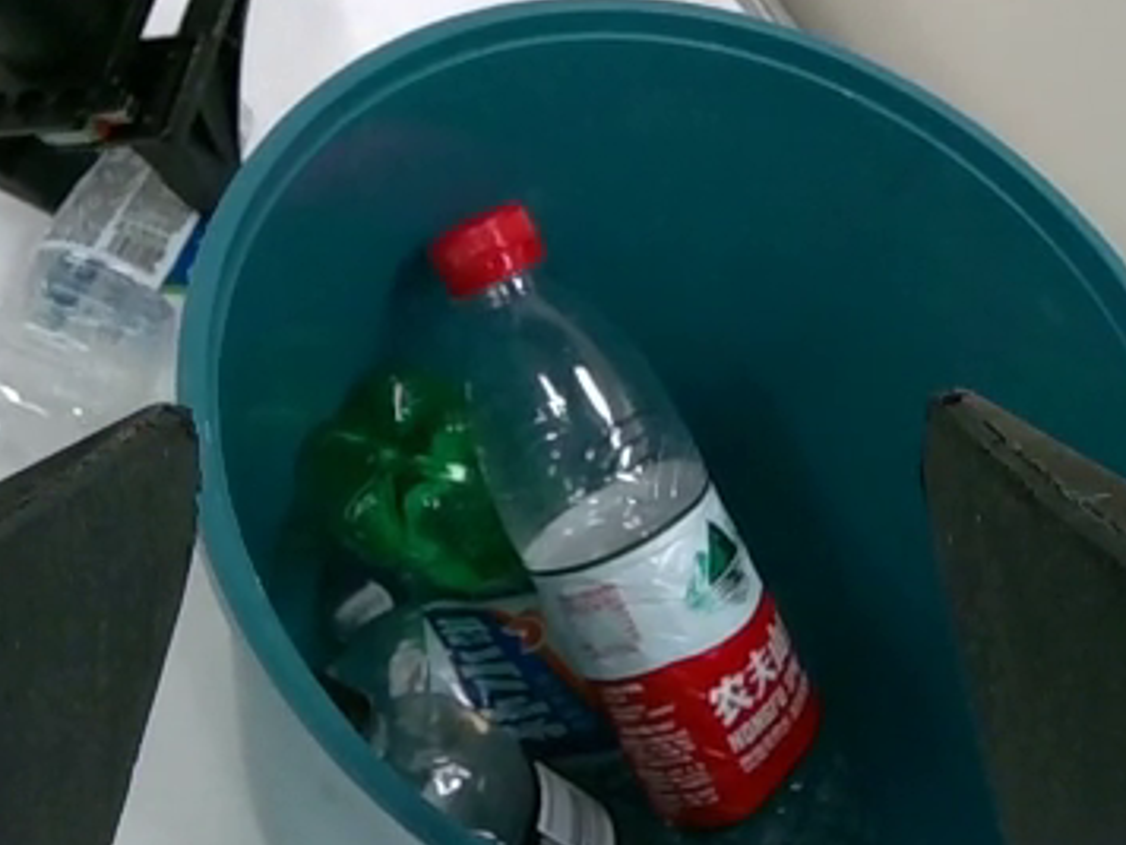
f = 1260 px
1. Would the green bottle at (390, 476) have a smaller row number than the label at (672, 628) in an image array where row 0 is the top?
Yes
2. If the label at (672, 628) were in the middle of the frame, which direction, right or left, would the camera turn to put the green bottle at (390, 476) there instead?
Left
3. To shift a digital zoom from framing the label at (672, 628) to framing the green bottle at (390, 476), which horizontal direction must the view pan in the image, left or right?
Left
